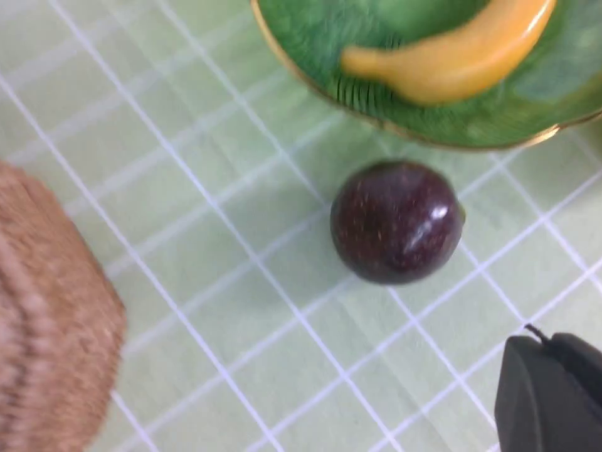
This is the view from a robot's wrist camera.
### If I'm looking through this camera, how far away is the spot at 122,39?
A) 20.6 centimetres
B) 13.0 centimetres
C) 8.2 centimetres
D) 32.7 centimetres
D

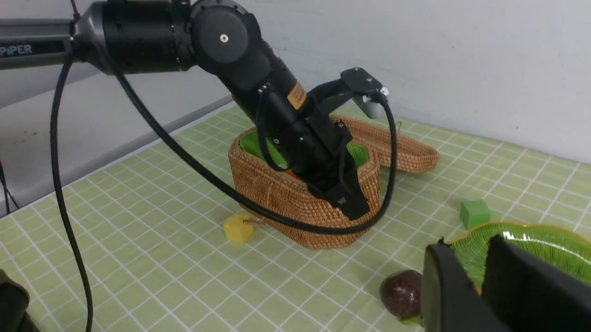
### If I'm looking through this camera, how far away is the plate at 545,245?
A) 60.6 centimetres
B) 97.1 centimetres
A

